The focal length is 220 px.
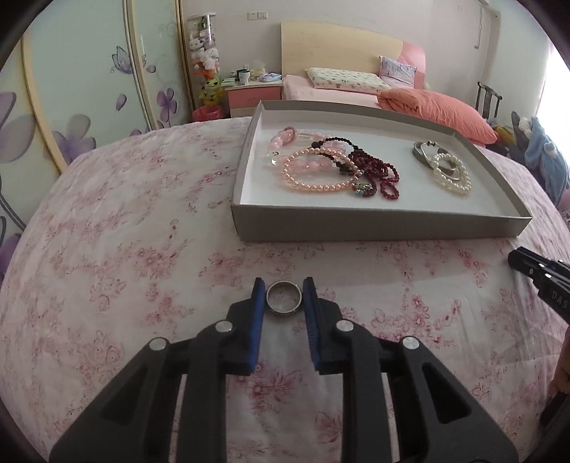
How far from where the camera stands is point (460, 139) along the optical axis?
9.87 inches

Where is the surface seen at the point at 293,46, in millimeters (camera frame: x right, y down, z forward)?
(85, -1632, 1409)

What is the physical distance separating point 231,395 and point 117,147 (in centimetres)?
39.8

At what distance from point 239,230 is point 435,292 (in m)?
0.145

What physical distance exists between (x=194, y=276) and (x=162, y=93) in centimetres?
169.1

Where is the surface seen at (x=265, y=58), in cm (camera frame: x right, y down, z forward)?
(-17.2, -159.1, 153.8)

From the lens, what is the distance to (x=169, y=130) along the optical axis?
11.34 inches

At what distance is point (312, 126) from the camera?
264mm

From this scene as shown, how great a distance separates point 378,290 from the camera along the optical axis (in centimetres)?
12.8

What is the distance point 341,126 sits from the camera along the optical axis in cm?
26.7

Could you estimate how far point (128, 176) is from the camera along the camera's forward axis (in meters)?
0.213

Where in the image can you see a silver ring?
(284, 297)

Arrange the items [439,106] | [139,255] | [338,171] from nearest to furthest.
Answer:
[139,255]
[338,171]
[439,106]

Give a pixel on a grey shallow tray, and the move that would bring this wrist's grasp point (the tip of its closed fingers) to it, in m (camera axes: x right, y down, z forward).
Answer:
[374, 223], offset (0.059, -0.041, 0.003)

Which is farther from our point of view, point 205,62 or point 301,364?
point 205,62

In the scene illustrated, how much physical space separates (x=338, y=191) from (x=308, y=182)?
2.8 centimetres

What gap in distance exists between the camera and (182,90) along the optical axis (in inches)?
59.78

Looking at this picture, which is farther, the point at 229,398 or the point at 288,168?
the point at 288,168

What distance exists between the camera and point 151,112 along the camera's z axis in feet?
3.503
